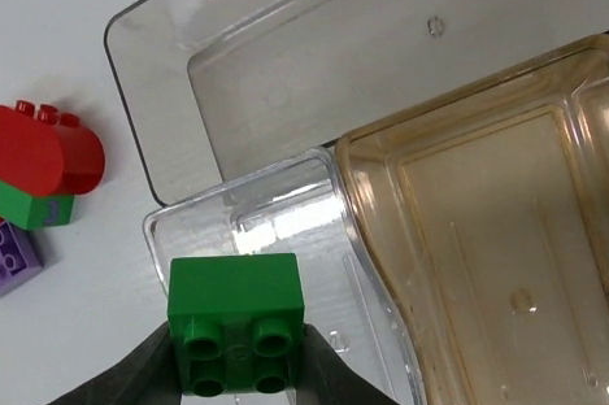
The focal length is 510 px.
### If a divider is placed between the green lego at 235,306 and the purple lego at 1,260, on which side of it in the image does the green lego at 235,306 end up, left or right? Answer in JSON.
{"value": "right"}

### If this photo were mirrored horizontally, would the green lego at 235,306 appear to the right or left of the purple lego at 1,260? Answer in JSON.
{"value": "left"}

